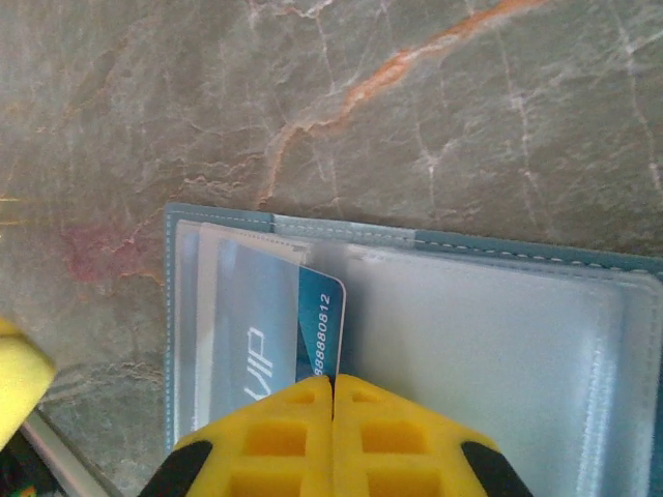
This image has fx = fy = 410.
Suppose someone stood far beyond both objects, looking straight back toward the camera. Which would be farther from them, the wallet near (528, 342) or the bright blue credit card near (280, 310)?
the wallet
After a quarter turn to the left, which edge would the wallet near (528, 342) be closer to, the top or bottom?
top
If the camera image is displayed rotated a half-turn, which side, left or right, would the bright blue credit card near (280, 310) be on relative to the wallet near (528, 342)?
right
